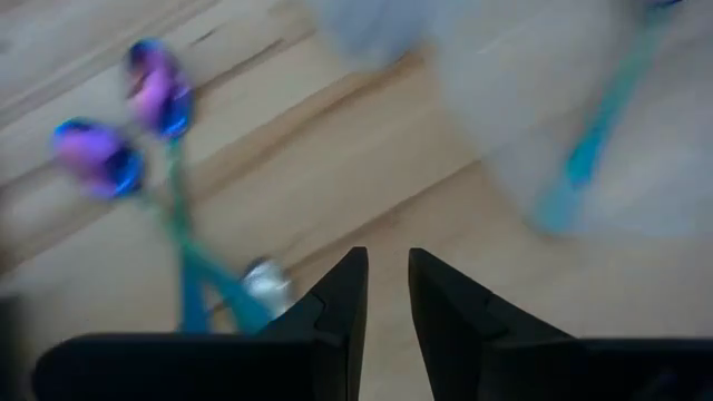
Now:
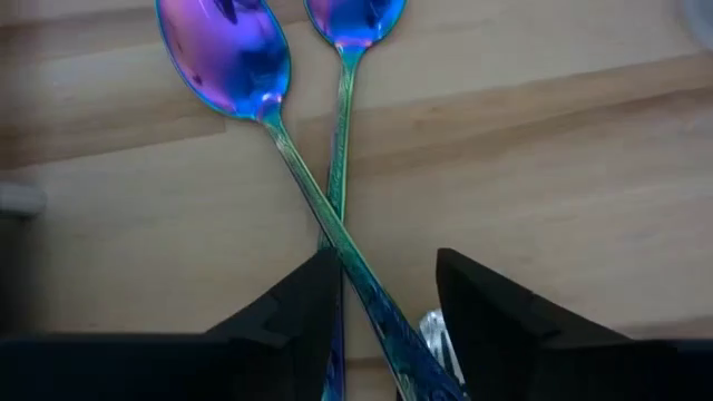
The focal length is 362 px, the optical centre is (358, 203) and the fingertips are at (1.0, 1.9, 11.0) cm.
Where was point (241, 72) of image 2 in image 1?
[110, 172]
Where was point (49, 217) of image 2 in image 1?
[28, 296]
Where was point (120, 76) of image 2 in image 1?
[52, 198]
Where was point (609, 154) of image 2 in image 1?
[316, 147]
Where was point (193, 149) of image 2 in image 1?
[98, 226]
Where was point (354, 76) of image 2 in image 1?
[179, 150]
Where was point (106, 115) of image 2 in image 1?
[49, 223]
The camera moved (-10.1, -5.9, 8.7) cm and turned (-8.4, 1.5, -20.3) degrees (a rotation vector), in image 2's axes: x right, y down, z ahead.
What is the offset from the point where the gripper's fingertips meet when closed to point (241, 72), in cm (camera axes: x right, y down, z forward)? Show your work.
In image 1: (110, 172)
Lens distortion: small
Corrected for the turn = (110, 172) rotated by (8.4, -1.5, 20.3) degrees = (123, 25)
Shift in x = 123 - 241 = -118 px
Pixels from centre = 123 - 358 = -235 px
Depth = (focal length * move right - pixels from centre * move ahead) / shift = (362 * (-10.1) - (-235) * 8.7) / (-118) = (-3656.2 - (-2044.5)) / (-118) = -1611.7 / (-118) = 13.7 cm
Right of the camera = (x - centre x) * depth / focal length = (241 - 358) * 13.7 / 362 = -4.4 cm
Down from the camera = (y - centre y) * depth / focal length = (72 - 203) * 13.7 / 362 = -5.0 cm
From the fingertips = (right, down, depth) - fingertips = (-4.4, -5.0, 13.7) - (1.0, 1.9, 11.0) = (-5.4, -6.9, 2.7) cm
Would the fingertips close on that exact spot? no
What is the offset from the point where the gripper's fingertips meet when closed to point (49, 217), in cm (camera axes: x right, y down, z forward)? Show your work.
In image 1: (28, 296)
Lens distortion: small
Corrected for the turn = (28, 296) rotated by (8.4, -1.5, 20.3) degrees = (9, 121)
Shift in y = 121 - 217 = -96 px
Pixels from centre = 121 - 203 = -82 px
Depth = (focal length * move down - pixels from centre * move ahead) / shift = (362 * (-5.9) - (-82) * 8.7) / (-96) = (-2135.8 - (-713.4)) / (-96) = -1422.4 / (-96) = 14.8 cm
Right of the camera ≈ -12.8 cm
Down from the camera ≈ 0.6 cm
From the fingertips = (right, down, depth) - fingertips = (-12.8, 0.6, 14.8) - (1.0, 1.9, 11.0) = (-13.8, -1.3, 3.8) cm
Would the fingertips close on that exact spot? no
